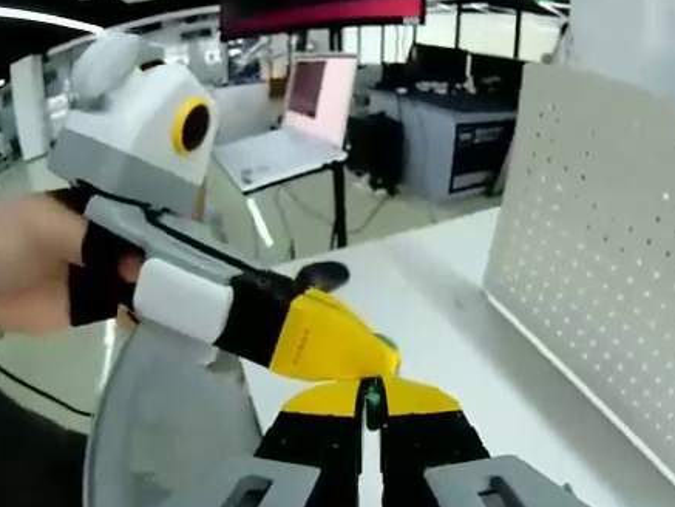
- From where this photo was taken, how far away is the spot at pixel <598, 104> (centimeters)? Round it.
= 23
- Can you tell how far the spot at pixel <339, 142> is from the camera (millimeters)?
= 727
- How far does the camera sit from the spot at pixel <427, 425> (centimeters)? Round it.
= 8
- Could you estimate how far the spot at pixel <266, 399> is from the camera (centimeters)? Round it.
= 38
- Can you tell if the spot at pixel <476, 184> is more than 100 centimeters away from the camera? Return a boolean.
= True
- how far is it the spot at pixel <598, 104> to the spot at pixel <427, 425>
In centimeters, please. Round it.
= 35
